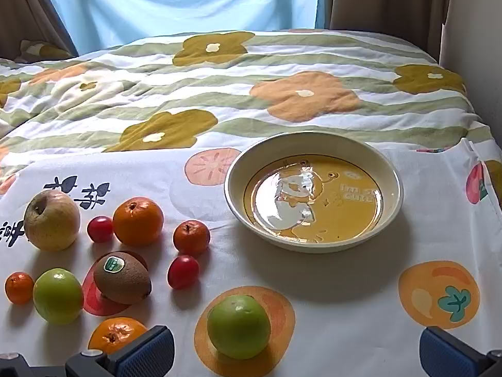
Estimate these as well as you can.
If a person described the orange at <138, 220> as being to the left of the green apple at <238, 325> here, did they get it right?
yes
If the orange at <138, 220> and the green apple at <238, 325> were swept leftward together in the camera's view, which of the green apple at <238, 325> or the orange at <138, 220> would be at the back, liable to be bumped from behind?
the green apple
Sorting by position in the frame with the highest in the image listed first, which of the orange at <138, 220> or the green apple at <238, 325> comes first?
the orange
